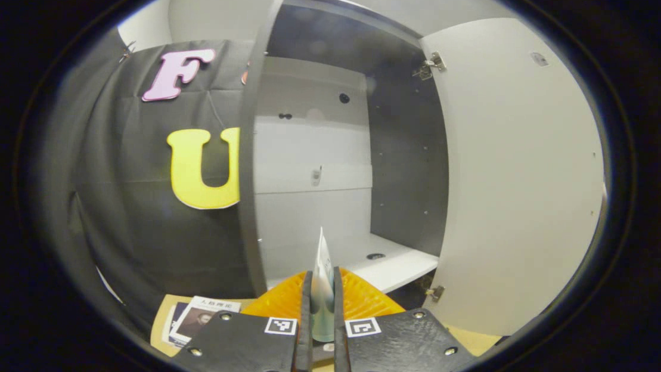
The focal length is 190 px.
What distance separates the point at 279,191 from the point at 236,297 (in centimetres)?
56.7

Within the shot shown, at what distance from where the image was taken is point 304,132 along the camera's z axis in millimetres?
504

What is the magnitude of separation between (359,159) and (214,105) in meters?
0.614

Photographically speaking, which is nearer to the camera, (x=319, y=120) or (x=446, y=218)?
(x=446, y=218)

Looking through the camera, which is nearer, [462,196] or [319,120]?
[462,196]

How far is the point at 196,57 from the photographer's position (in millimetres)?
525

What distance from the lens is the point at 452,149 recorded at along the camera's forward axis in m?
0.343

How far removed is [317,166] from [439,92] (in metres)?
0.391

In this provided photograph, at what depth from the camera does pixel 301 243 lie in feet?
1.654

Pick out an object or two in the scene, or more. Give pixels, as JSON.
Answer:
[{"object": "worktop", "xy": [160, 326]}, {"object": "cabinet door", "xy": [518, 183]}]

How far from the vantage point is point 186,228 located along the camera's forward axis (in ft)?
1.664

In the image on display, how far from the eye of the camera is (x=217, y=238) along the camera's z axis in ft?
1.841

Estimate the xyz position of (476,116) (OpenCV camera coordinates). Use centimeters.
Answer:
(29.7, -15.5, 27.5)

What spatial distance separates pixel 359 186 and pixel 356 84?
40.7cm

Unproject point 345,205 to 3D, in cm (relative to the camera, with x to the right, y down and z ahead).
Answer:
(4.4, 6.5, 55.9)

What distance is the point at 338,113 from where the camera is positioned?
552 millimetres

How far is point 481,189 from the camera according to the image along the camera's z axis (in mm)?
283

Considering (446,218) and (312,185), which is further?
(312,185)
